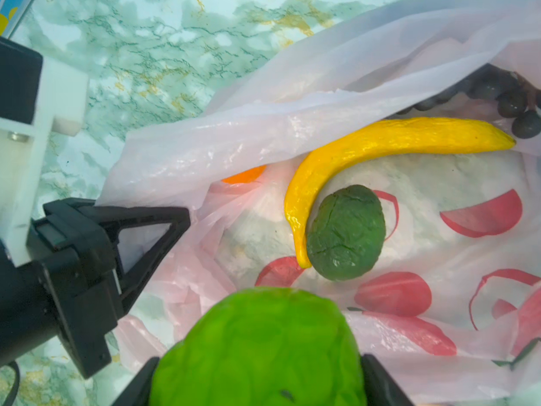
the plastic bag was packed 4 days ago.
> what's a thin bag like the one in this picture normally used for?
it's normally used for carrying shopping or groceries.
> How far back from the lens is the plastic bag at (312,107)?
14 centimetres
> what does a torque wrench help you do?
it helps you tighten a bolt to a set amount of torque.
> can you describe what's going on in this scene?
an open, thin pale bag with red printed shapes lies on a green and white marbled surface, with a yellow curved item, a dark green lump and some dark round things in it. a big bright green object is in the foreground, and there are black gripper parts at the left.
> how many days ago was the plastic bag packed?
the plastic bag was packed 4 days ago.
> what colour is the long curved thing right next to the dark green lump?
yellow
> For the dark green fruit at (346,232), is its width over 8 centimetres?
no
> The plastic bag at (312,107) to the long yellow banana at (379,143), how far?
12 centimetres
